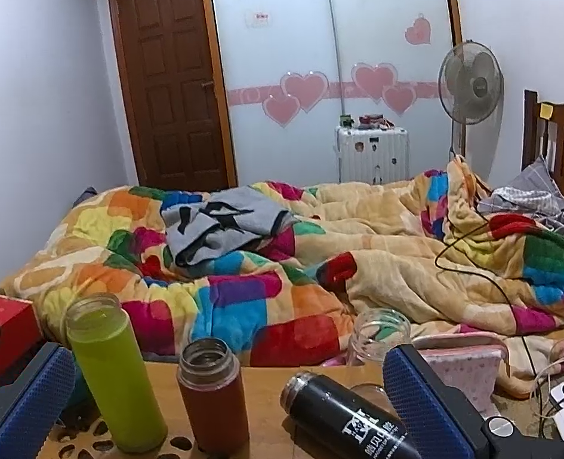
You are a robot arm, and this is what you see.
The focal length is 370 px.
how much further is the spot at (478, 7) than the spot at (504, 407) from the cam
In feet, please. No need to be exact. Spell it out. four feet
Who is nearer to the camera, the spot at (12, 210) or the spot at (6, 406)? the spot at (6, 406)
What is the distance between the camera and the spot at (48, 339) (feet)? No need to be exact. Spell it out. two feet
Find the distance between the spot at (48, 339) and the spot at (504, 407). In feet, please. No need to be exact. Spell it out. three feet
which is nearer, the spot at (472, 66) or the spot at (231, 101) the spot at (472, 66)
